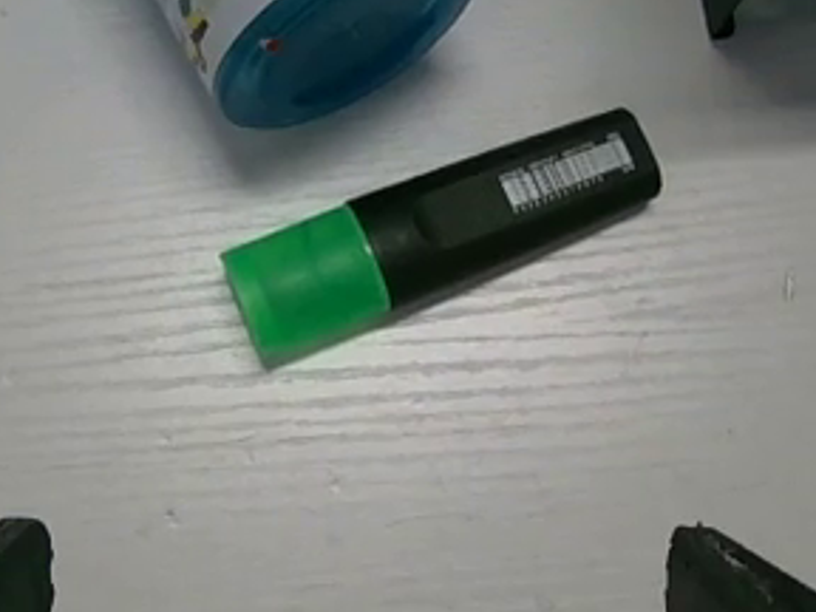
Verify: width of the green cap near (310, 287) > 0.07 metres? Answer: No
